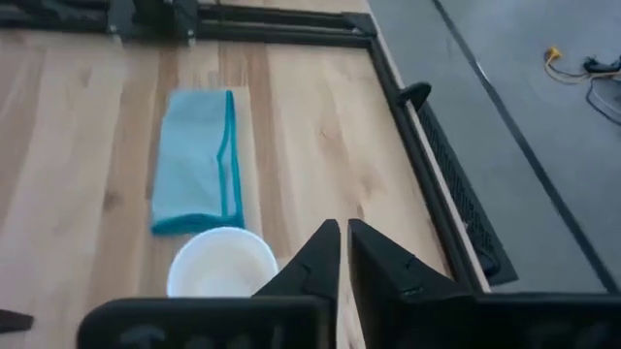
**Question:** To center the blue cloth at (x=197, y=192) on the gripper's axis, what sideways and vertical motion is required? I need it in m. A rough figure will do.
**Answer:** 0.14 meters to the left, 0.09 meters down.

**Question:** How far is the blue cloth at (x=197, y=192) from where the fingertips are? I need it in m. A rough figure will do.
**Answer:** 0.29 meters.

